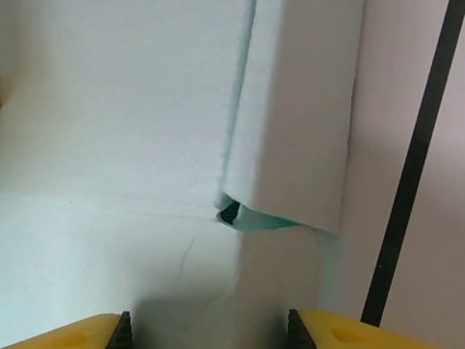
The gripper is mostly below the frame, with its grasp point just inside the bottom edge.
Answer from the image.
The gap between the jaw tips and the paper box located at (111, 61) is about 60 millimeters.
